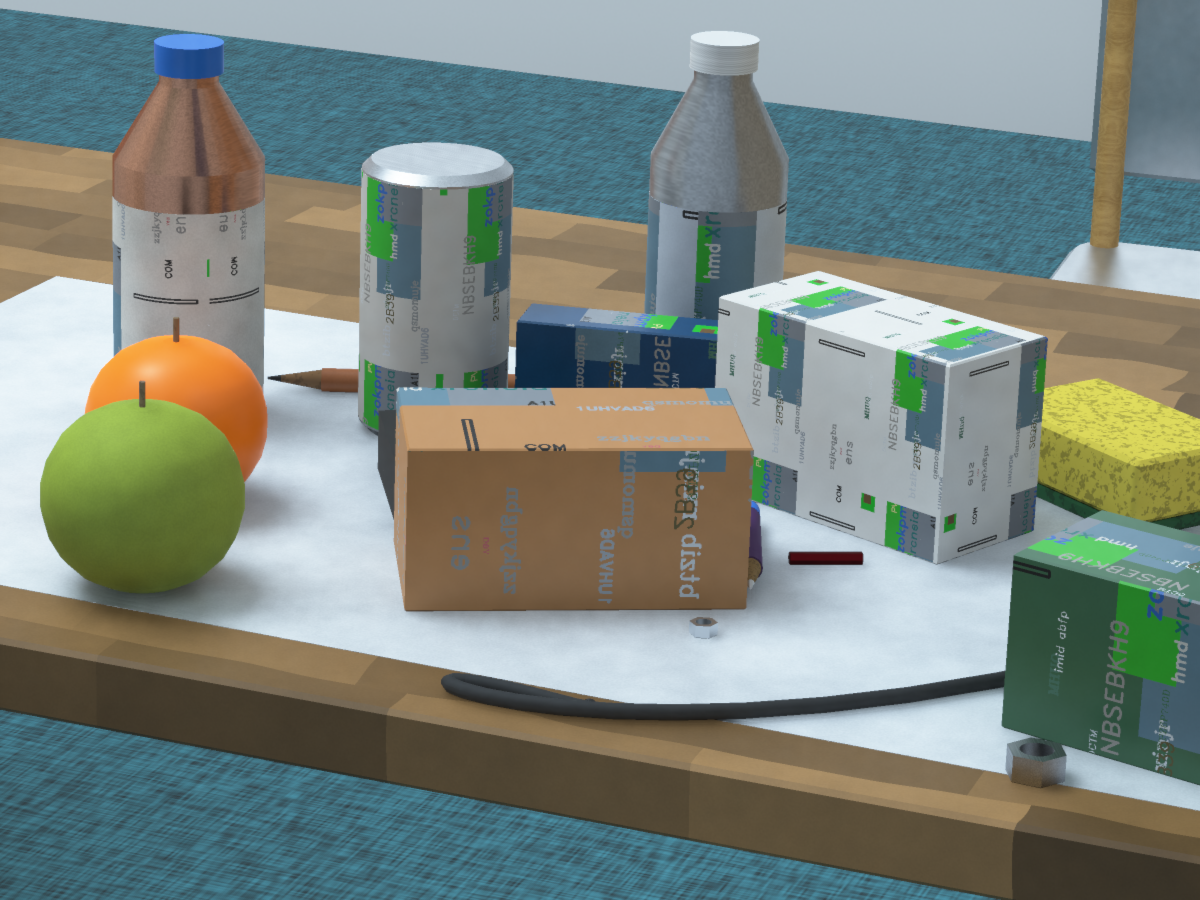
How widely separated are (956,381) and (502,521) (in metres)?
0.20

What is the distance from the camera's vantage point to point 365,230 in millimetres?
1700

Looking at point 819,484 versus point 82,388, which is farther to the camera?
point 82,388

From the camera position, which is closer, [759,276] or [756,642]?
[756,642]

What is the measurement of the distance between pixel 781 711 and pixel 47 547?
328mm

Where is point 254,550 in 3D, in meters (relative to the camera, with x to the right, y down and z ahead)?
(-0.139, 0.041, 1.582)

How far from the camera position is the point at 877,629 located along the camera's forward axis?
4.993 ft

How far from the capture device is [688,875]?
351.5cm

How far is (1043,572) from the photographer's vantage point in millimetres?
1404

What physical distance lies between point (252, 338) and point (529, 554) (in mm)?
252

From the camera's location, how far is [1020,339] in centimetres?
160.3

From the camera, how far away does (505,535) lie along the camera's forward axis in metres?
1.52

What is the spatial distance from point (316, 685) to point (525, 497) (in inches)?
4.75

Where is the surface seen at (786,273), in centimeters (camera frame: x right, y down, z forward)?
(9.5, -9.0, 199.7)

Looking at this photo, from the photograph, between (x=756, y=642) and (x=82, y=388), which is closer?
(x=756, y=642)

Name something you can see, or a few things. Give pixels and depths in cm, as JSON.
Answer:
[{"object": "nut", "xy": [703, 627], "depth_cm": 150.5}]

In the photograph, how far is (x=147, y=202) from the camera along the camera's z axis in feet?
5.53

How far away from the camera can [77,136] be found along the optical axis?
598.6cm
